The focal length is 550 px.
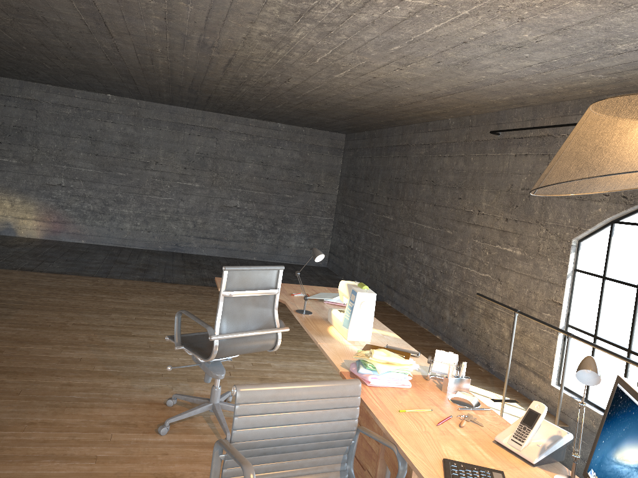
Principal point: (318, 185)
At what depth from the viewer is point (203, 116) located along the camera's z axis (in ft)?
32.5

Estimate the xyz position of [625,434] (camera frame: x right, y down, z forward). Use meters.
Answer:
(0.80, 0.65, 1.43)

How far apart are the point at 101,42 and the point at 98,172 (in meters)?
5.02

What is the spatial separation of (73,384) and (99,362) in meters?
0.44

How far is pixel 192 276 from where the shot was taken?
8.03 metres

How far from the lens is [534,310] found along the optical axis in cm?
466

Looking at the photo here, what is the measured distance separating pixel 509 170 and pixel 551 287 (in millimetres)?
1248

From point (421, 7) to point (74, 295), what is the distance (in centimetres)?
477

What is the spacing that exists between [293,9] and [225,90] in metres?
3.89

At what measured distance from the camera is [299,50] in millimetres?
4150

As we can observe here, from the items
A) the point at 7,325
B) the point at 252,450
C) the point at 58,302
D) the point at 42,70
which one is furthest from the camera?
the point at 42,70

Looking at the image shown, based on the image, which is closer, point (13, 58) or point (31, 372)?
point (31, 372)

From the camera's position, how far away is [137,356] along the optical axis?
169 inches

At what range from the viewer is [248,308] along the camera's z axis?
3223 millimetres

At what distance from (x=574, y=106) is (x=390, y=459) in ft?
11.1

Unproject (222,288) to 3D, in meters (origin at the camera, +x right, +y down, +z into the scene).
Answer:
(-0.54, 0.57, 3.07)

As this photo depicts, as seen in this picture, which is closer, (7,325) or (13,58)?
(7,325)

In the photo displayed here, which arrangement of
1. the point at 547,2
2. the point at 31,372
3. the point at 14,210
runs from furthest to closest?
the point at 14,210, the point at 31,372, the point at 547,2

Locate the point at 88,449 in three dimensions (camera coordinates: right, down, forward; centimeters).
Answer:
(-121, 138, 287)

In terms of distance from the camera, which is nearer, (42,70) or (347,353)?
(347,353)

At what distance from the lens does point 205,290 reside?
22.6 feet

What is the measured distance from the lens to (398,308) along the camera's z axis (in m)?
7.27

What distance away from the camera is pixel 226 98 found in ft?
25.0
